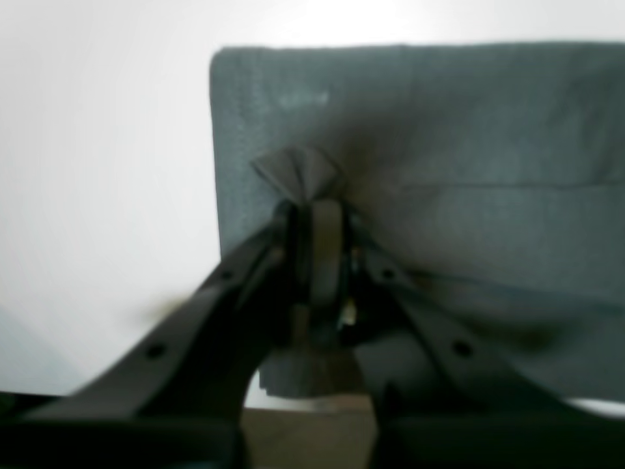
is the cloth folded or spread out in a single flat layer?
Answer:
looks folded
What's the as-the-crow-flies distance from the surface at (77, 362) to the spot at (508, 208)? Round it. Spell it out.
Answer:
twenty-four centimetres
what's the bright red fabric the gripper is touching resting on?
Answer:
The fabric isn't red, it's a dark grey-green, and it's on a white surface.
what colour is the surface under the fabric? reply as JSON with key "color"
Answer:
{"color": "white"}
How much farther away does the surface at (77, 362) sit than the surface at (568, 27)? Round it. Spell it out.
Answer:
eight centimetres
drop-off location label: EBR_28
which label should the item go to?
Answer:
EBR_28
